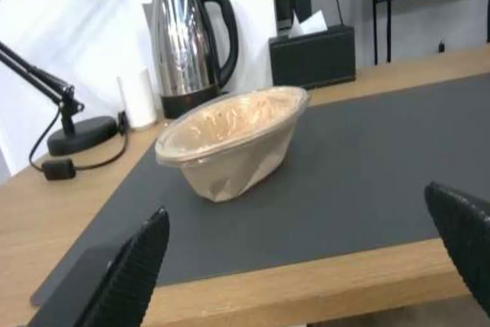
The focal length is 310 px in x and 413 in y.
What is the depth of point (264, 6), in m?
0.801
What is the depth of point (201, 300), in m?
0.242
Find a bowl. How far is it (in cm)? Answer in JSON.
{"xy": [230, 142], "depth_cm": 30.7}
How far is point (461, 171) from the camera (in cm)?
32.8
